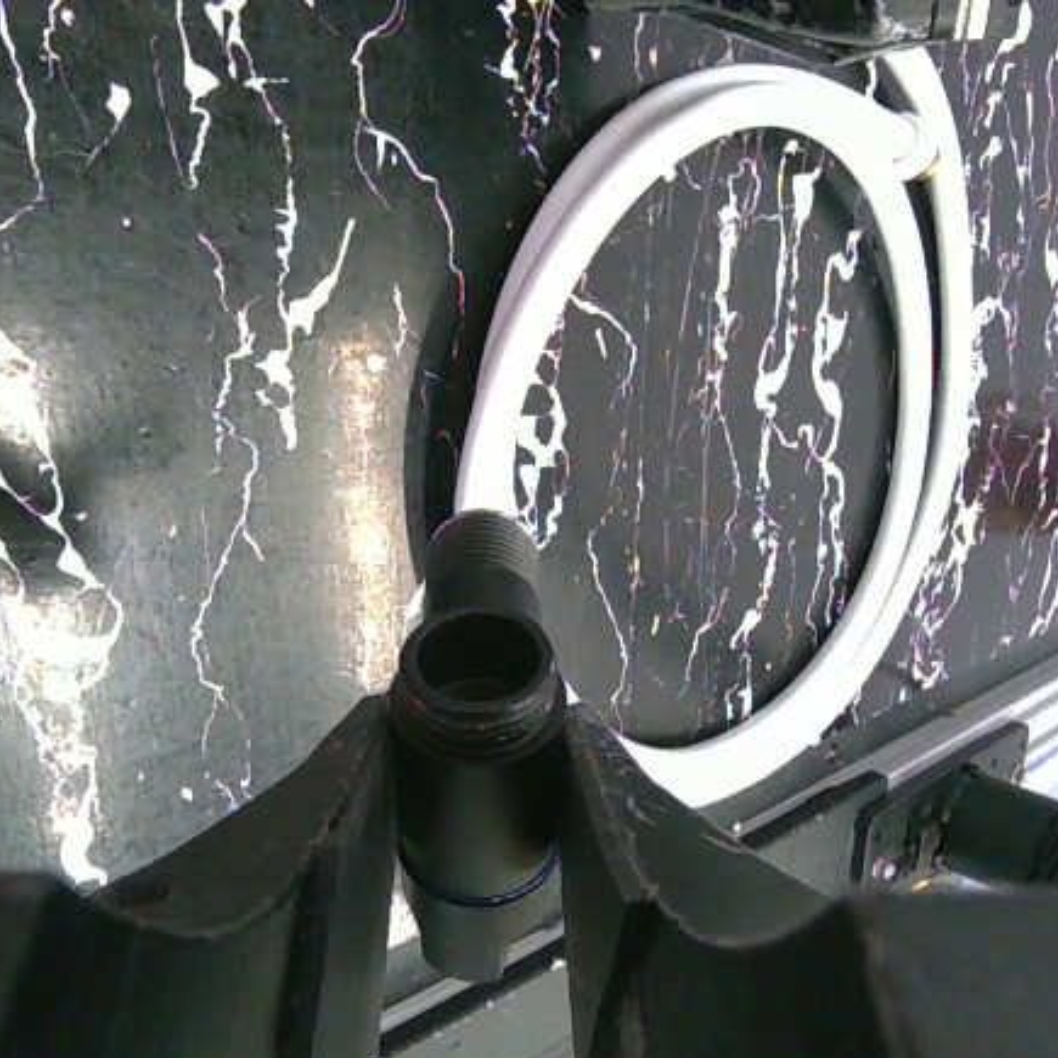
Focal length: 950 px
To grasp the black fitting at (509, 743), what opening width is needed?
2.2 cm

